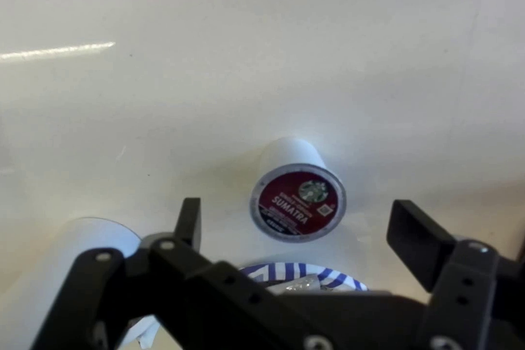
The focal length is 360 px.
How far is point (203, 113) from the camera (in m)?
0.21
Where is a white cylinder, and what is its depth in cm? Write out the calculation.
Pixel: (299, 191)
Edges: (257, 181), (345, 203)
Size in the image = √((345 − 257)² + (203 − 181)²) = 91 px
True size ≈ 4.5 cm
Depth = focal length × true size / size in the image = 360 × 4.5 / 91 = 17.8 cm
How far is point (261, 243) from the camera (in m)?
0.26
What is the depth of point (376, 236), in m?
0.25
